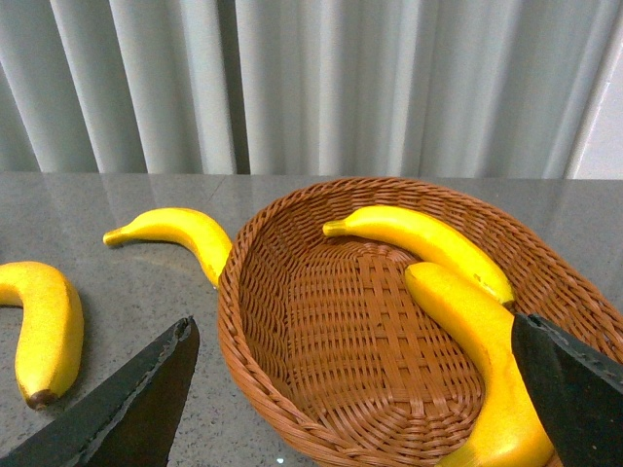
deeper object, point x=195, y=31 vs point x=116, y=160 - point x=116, y=160
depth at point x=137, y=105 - 59.8 cm
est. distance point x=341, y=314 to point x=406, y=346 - 5.9 cm
